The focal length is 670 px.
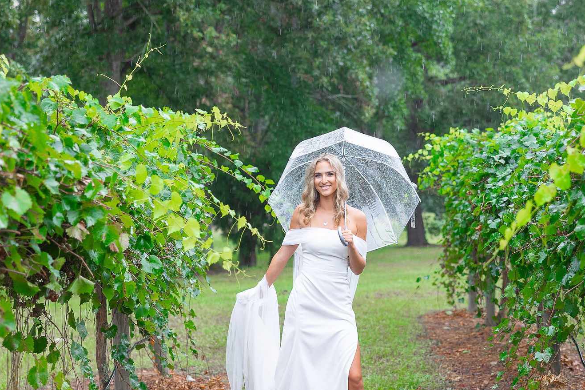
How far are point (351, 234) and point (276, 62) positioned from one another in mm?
14207

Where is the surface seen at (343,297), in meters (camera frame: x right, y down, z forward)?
(0.36, 0.73, 4.74)

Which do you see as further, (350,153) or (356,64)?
(356,64)

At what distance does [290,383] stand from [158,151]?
6.56ft

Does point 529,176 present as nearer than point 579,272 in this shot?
No

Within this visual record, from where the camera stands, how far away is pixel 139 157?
9.85ft

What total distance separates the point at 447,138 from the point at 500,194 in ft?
11.5

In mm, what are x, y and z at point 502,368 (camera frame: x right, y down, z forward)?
(2303, 1899, 7300)

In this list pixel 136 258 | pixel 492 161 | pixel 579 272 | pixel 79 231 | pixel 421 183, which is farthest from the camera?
pixel 421 183

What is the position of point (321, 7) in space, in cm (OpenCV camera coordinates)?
(67, -427, 1525)

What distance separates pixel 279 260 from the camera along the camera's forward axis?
15.8 feet

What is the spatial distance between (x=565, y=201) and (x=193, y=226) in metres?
1.60

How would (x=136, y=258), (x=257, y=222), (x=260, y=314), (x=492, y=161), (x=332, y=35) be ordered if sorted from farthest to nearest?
(x=257, y=222) > (x=332, y=35) > (x=492, y=161) > (x=260, y=314) > (x=136, y=258)

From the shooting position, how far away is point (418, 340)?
954 cm

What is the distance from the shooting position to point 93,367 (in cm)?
785

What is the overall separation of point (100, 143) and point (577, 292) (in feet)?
7.16

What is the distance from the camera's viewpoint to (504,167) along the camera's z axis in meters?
5.80

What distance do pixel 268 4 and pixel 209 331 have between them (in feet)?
28.3

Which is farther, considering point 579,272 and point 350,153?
point 350,153

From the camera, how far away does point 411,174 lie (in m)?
27.2

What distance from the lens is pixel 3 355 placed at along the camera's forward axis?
826cm

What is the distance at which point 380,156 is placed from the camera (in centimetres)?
539

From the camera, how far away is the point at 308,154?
17.5 feet
